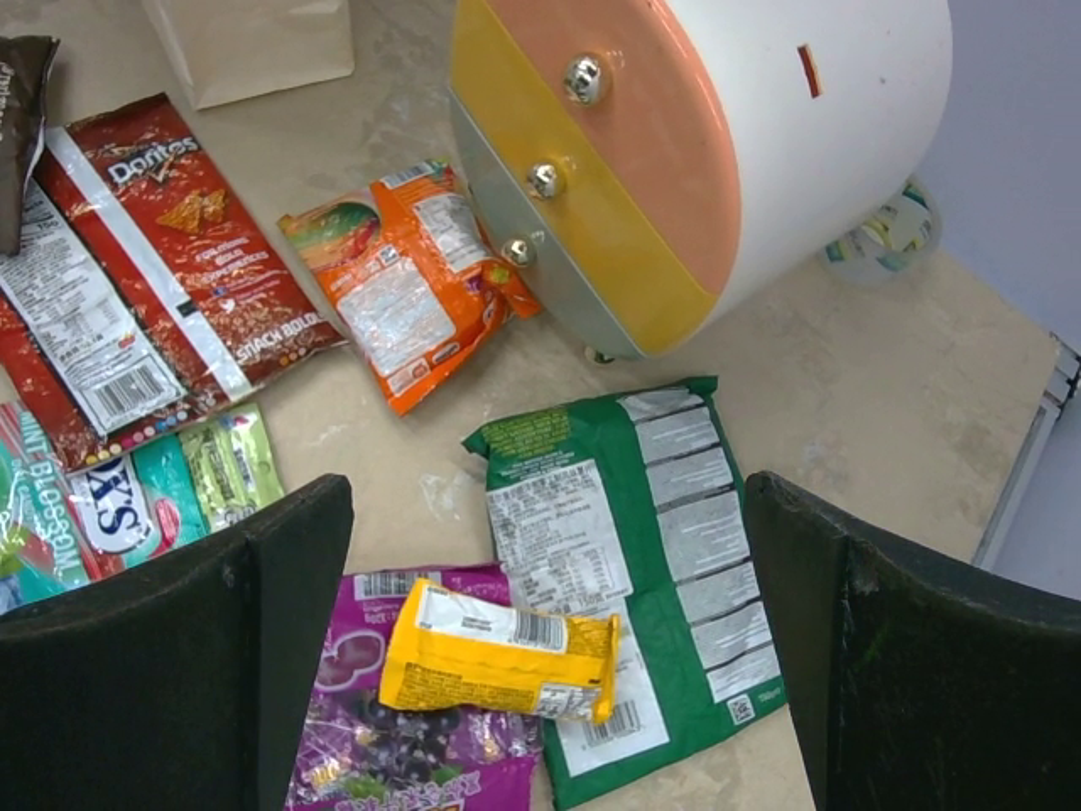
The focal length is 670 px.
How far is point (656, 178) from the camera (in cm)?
30.6
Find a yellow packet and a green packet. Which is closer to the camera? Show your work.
Yellow packet: pixel (499, 649), depth: about 34.7 cm
Green packet: pixel (634, 541), depth: about 43.3 cm
Depths: 34.7 < 43.3
Answer: yellow packet
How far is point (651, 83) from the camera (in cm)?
27.9
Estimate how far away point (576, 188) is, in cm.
35.7
